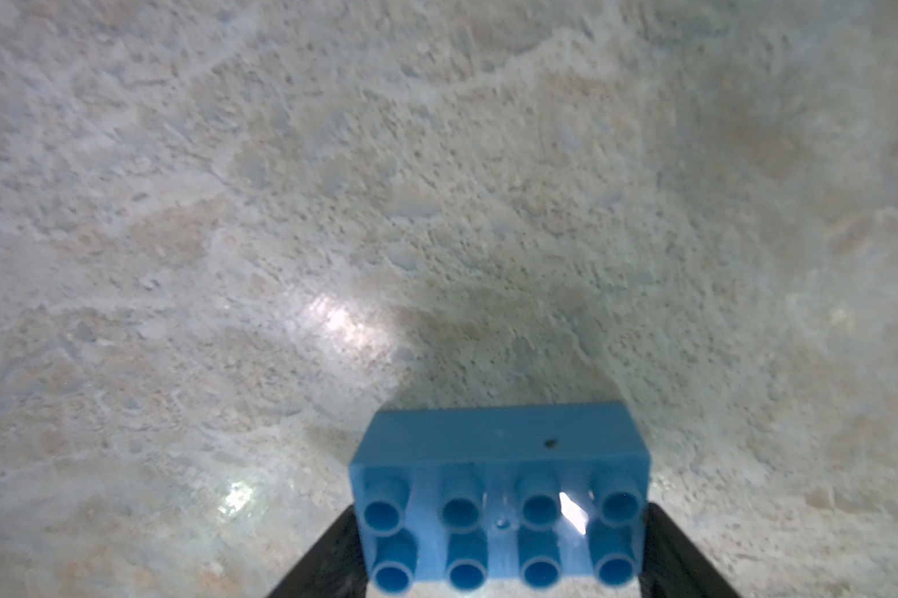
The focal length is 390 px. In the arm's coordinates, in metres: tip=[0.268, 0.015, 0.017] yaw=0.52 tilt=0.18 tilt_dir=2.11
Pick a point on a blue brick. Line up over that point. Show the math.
Blue brick: at (500, 501)
Where the gripper would land: (502, 518)
Error right in the image ≈ 0.000 m
Error up in the image ≈ 0.014 m
Image right, in the arm's axes = (cos(yaw), sin(yaw)) = (cos(0.52), sin(0.52)) = (0.868, 0.497)
Image up, in the arm's axes = (-sin(yaw), cos(yaw)) = (-0.497, 0.868)
Move = error right × image right + error up × image up = 0.000 × (0.868, 0.497) + 0.014 × (-0.497, 0.868) = (-0.007, 0.012) m
Goal = tip + move = (0.268, 0.015) + (-0.007, 0.012) = (0.261, 0.027) m
Distance to move = √((-0.007)² + 0.012²) = 0.014 m
Already lined up (within 0.02 m)? 0.014 < 0.02, so yes
